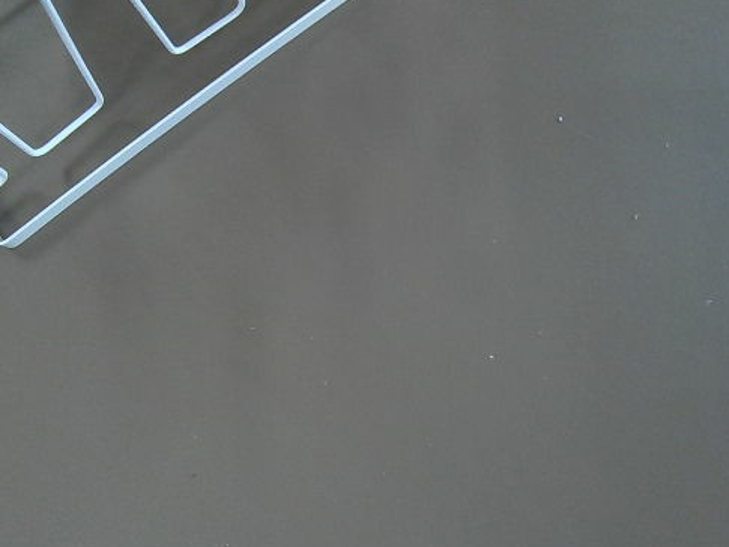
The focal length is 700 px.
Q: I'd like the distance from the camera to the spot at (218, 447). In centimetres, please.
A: 35.1 centimetres.
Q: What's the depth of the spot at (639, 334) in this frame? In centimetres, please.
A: 37.6 centimetres.
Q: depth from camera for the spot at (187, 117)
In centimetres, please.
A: 35.9 centimetres.
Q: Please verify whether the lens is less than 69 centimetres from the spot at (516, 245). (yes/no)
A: Yes.
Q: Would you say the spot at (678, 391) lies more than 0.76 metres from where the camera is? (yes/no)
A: No.
